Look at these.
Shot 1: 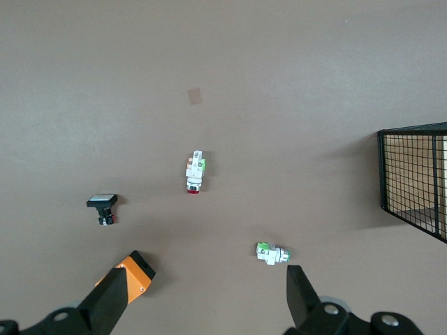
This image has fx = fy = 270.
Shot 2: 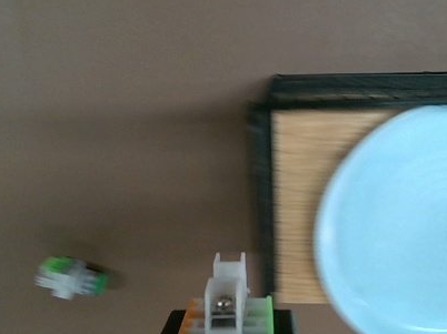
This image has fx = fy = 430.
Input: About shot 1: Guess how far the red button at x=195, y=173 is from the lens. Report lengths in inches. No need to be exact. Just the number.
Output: 20
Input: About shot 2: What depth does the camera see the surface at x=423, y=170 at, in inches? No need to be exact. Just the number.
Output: 11
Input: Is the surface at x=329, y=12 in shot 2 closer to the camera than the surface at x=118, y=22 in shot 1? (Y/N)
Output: Y
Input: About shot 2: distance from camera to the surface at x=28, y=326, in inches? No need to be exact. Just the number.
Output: 22
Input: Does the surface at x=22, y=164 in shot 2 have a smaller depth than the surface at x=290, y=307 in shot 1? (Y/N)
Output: N
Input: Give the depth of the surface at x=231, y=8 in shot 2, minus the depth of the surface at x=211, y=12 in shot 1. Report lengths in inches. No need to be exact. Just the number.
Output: -3
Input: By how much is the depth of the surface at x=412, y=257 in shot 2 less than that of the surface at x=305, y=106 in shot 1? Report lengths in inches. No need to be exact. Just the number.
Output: 9
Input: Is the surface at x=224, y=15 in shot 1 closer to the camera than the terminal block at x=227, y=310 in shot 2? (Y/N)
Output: N
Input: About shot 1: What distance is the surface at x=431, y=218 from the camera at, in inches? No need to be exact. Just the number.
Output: 16
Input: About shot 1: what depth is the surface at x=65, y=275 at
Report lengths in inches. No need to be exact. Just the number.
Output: 23
